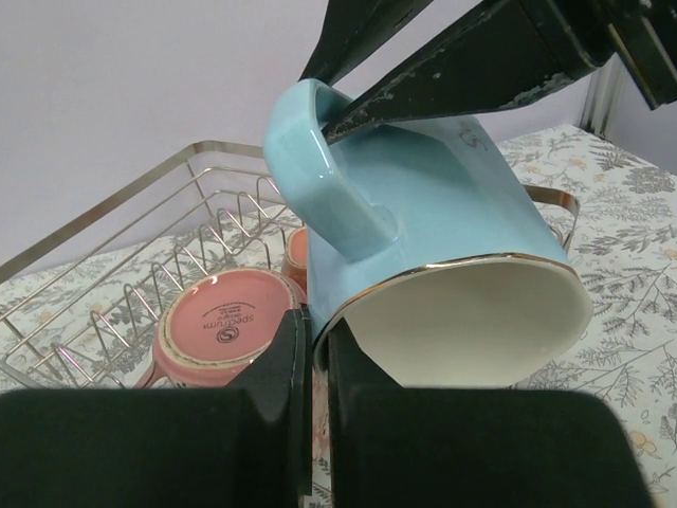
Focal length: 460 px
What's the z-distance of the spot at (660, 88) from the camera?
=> Around 8.5 cm.
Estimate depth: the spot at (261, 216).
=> Around 58.7 cm.
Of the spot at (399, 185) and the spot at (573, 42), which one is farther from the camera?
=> The spot at (399, 185).
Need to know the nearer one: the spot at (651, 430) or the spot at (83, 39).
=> The spot at (651, 430).
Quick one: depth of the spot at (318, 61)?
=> Around 12.9 cm.
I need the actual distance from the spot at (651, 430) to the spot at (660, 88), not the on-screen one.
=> Around 31.6 cm.
